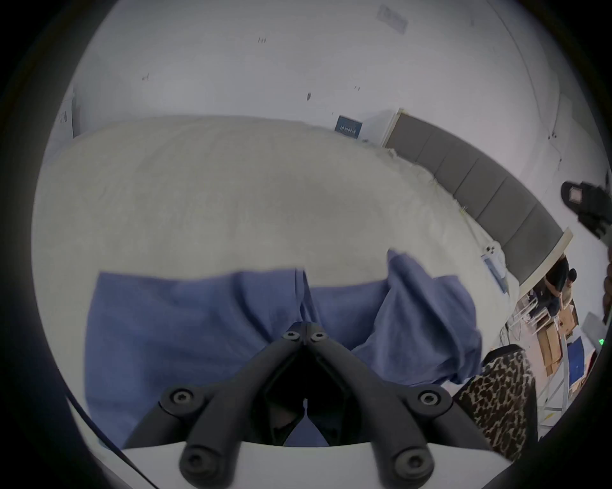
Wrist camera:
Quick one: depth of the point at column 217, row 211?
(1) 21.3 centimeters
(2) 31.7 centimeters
1

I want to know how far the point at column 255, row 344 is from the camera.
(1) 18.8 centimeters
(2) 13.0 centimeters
2

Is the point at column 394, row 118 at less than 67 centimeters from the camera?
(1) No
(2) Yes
1

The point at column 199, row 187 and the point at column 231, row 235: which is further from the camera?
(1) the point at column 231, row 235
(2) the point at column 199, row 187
2

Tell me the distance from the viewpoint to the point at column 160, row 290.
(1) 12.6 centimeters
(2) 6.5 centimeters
1

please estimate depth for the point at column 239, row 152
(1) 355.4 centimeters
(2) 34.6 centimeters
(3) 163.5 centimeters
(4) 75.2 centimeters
2

